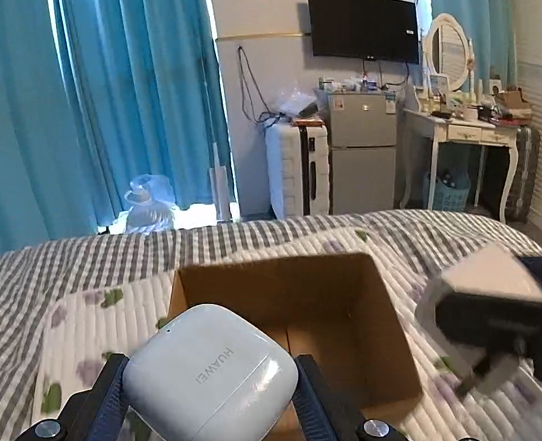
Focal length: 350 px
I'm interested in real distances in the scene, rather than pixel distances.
- Between point (471, 118) and point (364, 144), what's the distance? Round it.
- about 79cm
- Between point (136, 223) and point (18, 95), what's the distance? Round it.
- about 85cm
- Between point (32, 312) and point (197, 148), what's the distance? Round it.
- about 186cm
- I want to know how far point (136, 223) is from the camera. Round it.
- about 154cm
- which of point (350, 321) and point (18, 95) does the camera see from farther away
- point (18, 95)
- point (364, 144) vs point (32, 312), which is further away
- point (364, 144)
